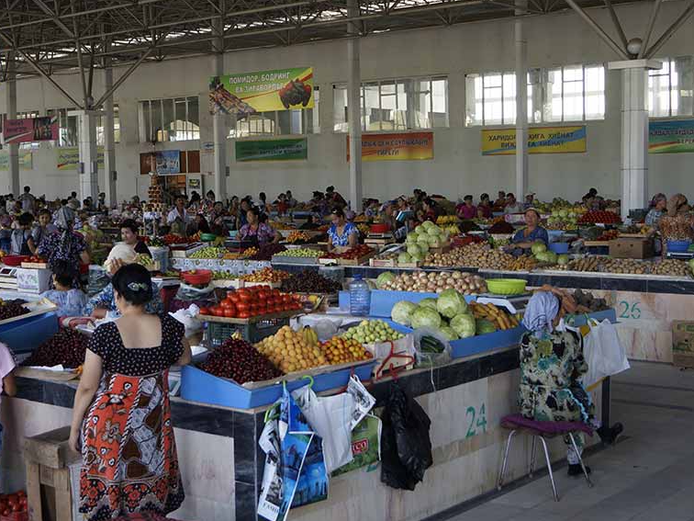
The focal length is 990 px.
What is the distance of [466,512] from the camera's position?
573 cm

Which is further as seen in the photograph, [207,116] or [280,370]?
[207,116]

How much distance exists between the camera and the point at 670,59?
25.7 m

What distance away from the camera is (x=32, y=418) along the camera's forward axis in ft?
18.2

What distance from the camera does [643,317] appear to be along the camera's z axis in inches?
417

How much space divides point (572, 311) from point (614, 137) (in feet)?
69.1

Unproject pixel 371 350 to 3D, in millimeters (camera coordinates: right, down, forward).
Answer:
(133, 493, 5427)

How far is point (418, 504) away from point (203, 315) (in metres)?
2.68

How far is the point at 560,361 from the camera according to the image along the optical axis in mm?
6002

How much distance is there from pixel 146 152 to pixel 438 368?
32836 mm

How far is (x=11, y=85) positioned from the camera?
36127mm

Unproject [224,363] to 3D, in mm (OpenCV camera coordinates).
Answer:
(-596, 500, 4805)

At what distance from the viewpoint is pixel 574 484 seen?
6250 millimetres

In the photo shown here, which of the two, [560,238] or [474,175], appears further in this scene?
[474,175]

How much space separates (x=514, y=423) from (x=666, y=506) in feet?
3.21

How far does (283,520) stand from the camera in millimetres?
4544

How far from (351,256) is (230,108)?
10271 millimetres

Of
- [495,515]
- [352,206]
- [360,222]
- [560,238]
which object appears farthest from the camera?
[352,206]

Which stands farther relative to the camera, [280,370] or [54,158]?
[54,158]

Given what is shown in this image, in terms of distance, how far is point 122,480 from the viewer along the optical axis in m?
4.31

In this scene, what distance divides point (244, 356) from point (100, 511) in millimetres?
1032

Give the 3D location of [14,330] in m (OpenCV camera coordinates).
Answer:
(-2.08, 0.44, 6.16)

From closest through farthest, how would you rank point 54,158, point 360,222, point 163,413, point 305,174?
point 163,413, point 360,222, point 305,174, point 54,158
